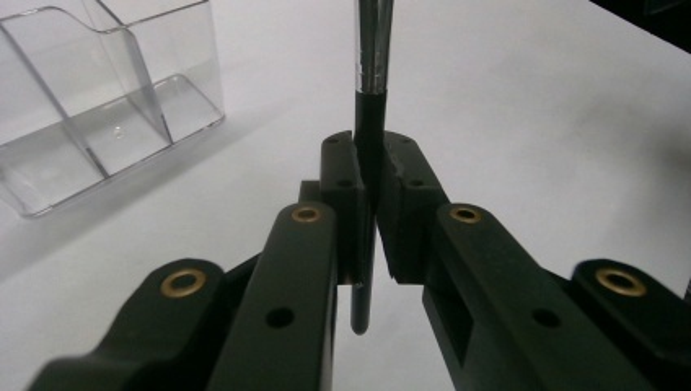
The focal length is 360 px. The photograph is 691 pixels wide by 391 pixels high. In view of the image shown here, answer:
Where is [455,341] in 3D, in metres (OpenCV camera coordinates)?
(0.023, 0.031, 0.075)

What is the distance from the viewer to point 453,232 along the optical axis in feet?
0.244

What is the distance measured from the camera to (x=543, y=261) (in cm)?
22.9

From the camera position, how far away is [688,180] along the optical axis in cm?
29.9

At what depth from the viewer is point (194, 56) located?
0.192 m

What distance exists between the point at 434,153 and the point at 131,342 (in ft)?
0.785

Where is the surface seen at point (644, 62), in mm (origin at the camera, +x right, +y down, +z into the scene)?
(334, -149, 392)

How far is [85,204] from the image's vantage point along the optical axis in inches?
7.81

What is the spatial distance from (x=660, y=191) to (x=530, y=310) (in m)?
0.324

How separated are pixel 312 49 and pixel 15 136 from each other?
0.216 metres

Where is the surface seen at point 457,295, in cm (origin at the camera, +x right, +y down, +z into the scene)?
(2.5, 2.3, 8.0)

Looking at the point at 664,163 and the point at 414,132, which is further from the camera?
the point at 664,163

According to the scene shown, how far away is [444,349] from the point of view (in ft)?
0.263

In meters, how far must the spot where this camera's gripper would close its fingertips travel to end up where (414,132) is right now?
0.177

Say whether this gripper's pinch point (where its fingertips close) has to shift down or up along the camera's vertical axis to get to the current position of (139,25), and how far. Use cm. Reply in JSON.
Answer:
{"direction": "up", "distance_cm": 7.2}

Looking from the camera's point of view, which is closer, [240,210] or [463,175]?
[240,210]

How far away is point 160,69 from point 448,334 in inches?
7.26

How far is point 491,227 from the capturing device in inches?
2.99

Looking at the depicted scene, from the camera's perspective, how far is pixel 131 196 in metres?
0.206

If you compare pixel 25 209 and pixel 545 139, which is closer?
pixel 25 209

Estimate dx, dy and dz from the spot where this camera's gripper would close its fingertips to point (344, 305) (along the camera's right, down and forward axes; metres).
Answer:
(-0.005, 0.064, 0.085)

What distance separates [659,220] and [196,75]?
343 mm

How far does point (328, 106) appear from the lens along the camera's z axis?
10.69 inches

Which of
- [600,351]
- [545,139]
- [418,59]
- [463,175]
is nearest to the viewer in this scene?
[600,351]

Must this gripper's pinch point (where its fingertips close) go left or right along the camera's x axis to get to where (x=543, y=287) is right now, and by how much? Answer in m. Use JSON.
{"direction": "right", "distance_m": 0.029}

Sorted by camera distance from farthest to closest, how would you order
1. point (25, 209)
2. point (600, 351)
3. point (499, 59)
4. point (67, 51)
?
point (499, 59)
point (25, 209)
point (67, 51)
point (600, 351)

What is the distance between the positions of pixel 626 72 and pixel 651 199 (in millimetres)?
176
